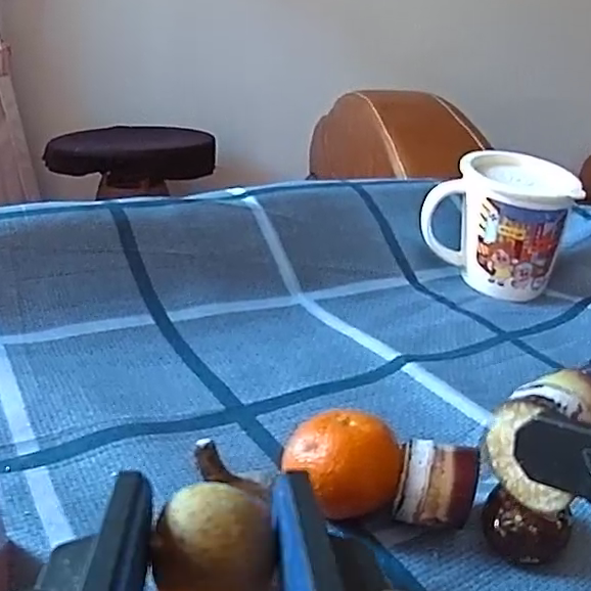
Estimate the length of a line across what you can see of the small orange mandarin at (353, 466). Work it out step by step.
Physical size ≈ 4.5 cm
Edge pixels: (309, 419), (388, 503)
Apparent size = √((388 - 309)² + (503 - 419)²) = 115 px
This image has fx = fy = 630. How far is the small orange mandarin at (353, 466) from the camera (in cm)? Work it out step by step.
Distance from the camera = focal length · physical size / apparent size = 630 · 4.5 / 115 = 24.7 cm
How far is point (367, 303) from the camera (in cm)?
42.7
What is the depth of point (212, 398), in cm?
31.5
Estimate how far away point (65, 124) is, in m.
2.437
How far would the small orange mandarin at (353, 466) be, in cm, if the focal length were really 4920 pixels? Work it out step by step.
Distance from the camera = focal length · physical size / apparent size = 4920 · 4.5 / 115 = 192.5 cm
